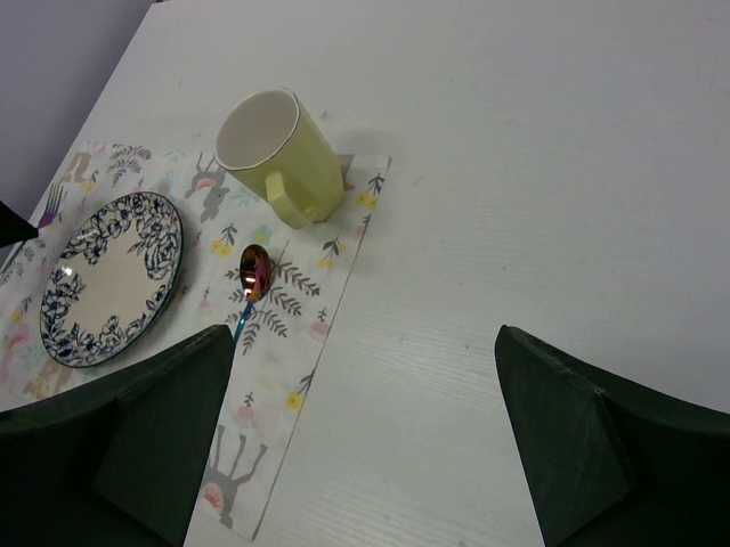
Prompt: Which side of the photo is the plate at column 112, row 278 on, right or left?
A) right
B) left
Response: B

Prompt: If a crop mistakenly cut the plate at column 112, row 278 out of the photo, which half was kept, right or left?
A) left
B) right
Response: B

